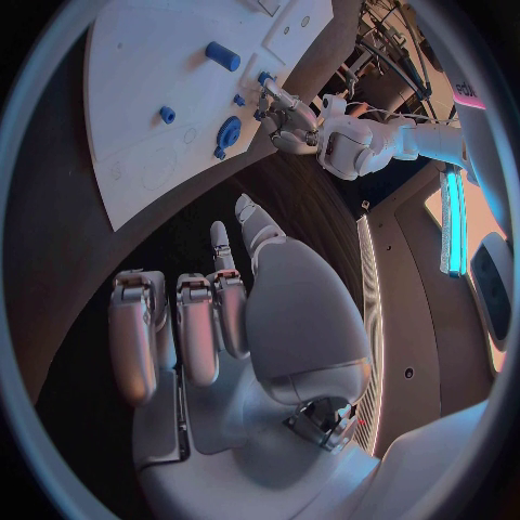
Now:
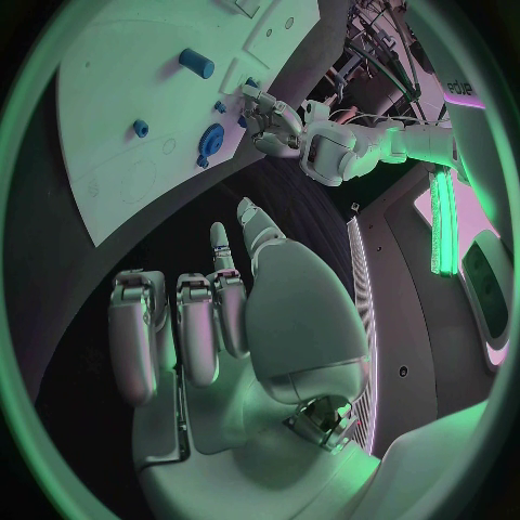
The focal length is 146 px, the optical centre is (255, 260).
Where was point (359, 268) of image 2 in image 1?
[368, 266]
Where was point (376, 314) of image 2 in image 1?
[384, 314]
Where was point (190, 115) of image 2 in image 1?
[211, 106]
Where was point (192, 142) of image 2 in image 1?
[211, 133]
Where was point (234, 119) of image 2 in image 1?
[250, 113]
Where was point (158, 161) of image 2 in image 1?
[179, 150]
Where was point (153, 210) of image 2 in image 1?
[170, 199]
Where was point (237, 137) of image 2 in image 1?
[253, 130]
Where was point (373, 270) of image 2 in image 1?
[382, 269]
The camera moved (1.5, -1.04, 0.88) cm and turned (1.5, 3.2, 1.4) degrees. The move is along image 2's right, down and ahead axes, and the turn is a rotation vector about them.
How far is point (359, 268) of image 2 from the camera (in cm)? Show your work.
Match in image 1: (368, 266)
Lens distortion: too large to triangulate
Estimated depth ~ 180.6 cm
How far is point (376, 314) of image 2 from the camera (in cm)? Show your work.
Match in image 1: (384, 314)
Lens distortion: too large to triangulate
Estimated depth ~ 125.6 cm
